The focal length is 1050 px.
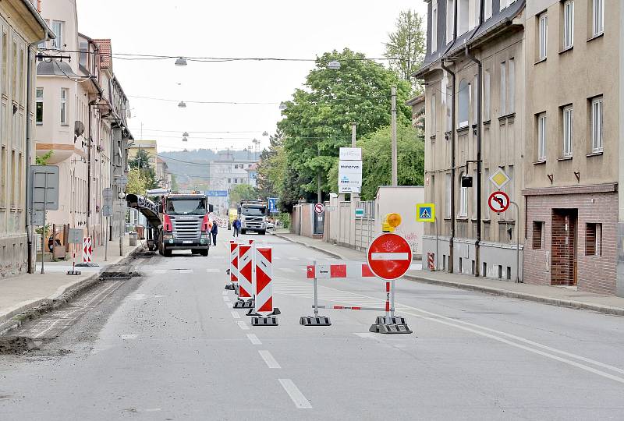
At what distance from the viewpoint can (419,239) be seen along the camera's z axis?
51.5 metres

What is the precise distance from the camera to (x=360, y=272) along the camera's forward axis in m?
16.1

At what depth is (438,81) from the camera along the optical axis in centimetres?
4122

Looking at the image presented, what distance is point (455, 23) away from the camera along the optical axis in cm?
3941

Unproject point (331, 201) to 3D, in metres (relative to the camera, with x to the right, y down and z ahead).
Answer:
(1.42, -0.64, 75.00)

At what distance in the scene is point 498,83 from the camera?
33.8 m

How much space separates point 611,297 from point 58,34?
33.7 meters

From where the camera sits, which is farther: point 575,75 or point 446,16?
point 446,16

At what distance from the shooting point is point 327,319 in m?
16.4

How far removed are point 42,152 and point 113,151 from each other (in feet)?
99.9

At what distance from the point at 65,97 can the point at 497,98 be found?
23.4 meters

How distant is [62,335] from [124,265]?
27890 millimetres

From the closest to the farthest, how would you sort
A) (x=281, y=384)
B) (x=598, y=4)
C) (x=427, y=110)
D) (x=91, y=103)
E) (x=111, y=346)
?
1. (x=281, y=384)
2. (x=111, y=346)
3. (x=598, y=4)
4. (x=427, y=110)
5. (x=91, y=103)

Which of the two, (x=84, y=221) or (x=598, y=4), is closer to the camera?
(x=598, y=4)

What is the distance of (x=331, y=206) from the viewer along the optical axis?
246ft

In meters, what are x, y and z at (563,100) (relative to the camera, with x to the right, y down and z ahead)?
(6.64, -2.89, 27.84)

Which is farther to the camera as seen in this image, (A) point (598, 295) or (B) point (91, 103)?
(B) point (91, 103)

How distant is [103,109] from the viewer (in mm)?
63562

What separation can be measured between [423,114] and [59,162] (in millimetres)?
32080

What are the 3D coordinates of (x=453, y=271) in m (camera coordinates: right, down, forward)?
(5.19, 2.24, 38.62)

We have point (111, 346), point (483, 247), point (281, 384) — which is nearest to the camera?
point (281, 384)

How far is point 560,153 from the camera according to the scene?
28172 millimetres

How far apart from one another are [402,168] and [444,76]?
92.0 feet
